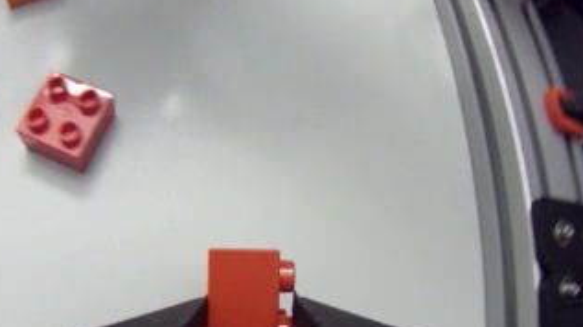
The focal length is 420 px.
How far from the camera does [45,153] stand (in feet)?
0.502

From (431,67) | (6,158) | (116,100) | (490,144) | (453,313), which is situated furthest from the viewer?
(431,67)

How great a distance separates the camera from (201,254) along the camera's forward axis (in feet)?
0.549

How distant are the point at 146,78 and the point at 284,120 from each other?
7.0 cm

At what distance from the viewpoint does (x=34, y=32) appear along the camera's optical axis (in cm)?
17.5

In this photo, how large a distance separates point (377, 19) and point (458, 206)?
12.6cm

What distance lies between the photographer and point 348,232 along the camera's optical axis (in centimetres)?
19.4

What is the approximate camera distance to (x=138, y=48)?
19.1cm

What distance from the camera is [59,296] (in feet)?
0.463

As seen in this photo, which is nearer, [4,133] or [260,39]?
[4,133]

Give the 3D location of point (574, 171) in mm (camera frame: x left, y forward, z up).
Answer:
(-180, 221, -1)

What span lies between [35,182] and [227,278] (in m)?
0.101

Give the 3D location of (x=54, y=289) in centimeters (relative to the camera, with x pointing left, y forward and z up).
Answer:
(9.4, 14.1, -4.9)

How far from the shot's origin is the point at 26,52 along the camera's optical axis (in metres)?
0.171

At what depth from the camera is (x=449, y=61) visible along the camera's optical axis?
0.266 meters

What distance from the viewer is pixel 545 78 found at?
0.792 feet

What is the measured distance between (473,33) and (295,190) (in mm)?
159

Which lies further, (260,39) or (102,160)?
(260,39)

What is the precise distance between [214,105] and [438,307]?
15.1cm

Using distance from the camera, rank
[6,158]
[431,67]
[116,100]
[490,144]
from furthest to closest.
[431,67]
[490,144]
[116,100]
[6,158]

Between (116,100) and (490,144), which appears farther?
(490,144)

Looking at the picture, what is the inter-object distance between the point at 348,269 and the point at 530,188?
107 mm

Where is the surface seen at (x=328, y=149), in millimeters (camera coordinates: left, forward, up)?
(-18, 206, 7)
